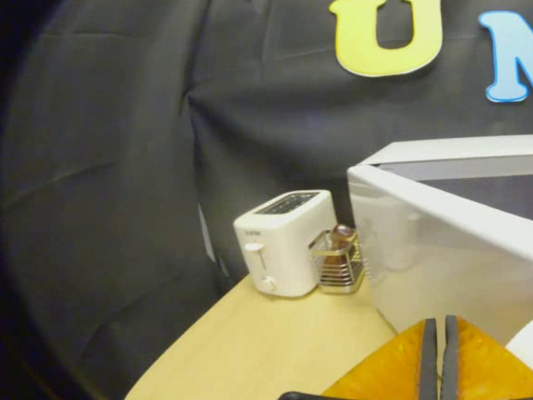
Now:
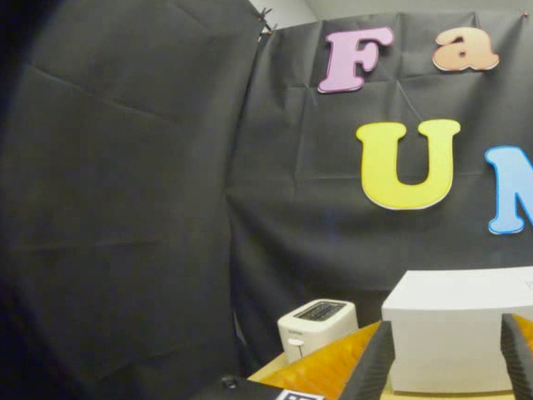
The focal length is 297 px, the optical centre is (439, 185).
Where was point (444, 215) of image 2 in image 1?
[432, 83]
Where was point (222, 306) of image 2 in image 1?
[191, 223]
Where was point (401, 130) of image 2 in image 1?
out of view
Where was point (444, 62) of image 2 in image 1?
out of view
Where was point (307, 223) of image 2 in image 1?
[275, 109]
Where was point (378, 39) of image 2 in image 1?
out of view
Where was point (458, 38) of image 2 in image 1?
out of view
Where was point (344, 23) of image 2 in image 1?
out of view
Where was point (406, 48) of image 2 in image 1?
out of view
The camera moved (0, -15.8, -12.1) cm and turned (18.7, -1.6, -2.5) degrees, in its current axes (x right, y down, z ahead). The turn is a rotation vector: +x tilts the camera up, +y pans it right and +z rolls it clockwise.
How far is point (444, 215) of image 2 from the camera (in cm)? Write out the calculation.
Same point in image 1: (432, 83)
Lens distortion: too large to triangulate
Depth by eye ≈ 94.4 cm
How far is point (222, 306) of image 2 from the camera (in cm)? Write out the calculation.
Same point in image 1: (191, 223)
Lens distortion: too large to triangulate
Depth by eye ≈ 72.4 cm
